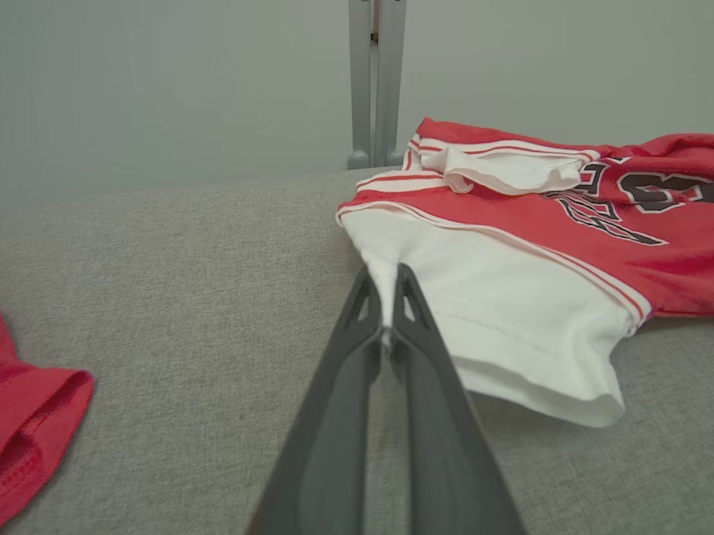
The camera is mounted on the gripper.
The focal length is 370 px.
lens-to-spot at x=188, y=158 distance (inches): 23.4
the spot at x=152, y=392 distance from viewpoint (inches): 6.5
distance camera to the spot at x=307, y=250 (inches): 9.3
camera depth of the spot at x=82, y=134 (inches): 21.0
